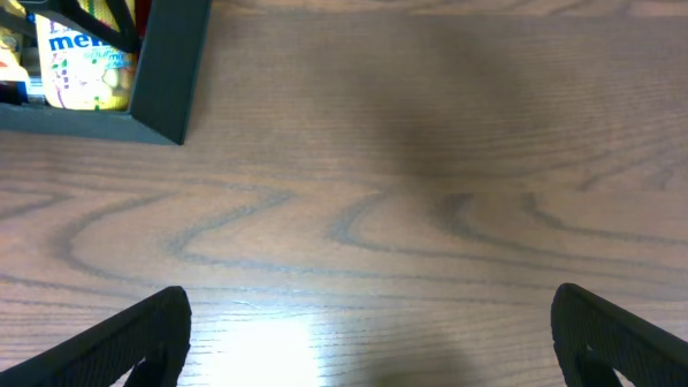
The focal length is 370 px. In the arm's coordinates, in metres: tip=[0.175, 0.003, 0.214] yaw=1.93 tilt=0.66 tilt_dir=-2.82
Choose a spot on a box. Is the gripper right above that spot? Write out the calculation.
Box: pixel (152, 122)
Where the gripper would land: (357, 280)
Error right in the image: about -0.159 m
Error up in the image: about 0.117 m
Image right, in the arm's axes = (cos(yaw), sin(yaw)) = (cos(1.93), sin(1.93)) = (-0.352, 0.936)
Image up, in the arm's axes = (-sin(yaw), cos(yaw)) = (-0.936, -0.352)
Move = error right * image right + error up * image up = -0.159 * (-0.352, 0.936) + 0.117 * (-0.936, -0.352) = (-0.054, -0.190) m
Goal = tip + move = (0.175, 0.003) + (-0.054, -0.190) = (0.121, -0.187) m
Length of the move = sqrt((-0.054)^2 + (-0.190)^2) = 0.198 m
Lined up (within 0.02 m)? 0.198 >= 0.02, so no
